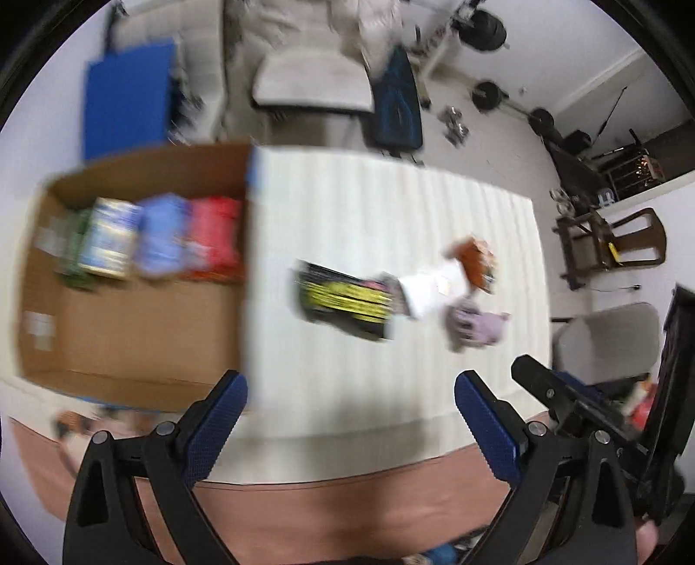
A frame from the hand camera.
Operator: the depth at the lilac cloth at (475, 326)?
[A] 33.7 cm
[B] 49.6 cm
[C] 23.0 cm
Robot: [A]
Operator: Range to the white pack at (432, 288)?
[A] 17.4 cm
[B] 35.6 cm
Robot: [B]
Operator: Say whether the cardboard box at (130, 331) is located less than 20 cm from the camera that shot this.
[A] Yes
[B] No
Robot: [B]
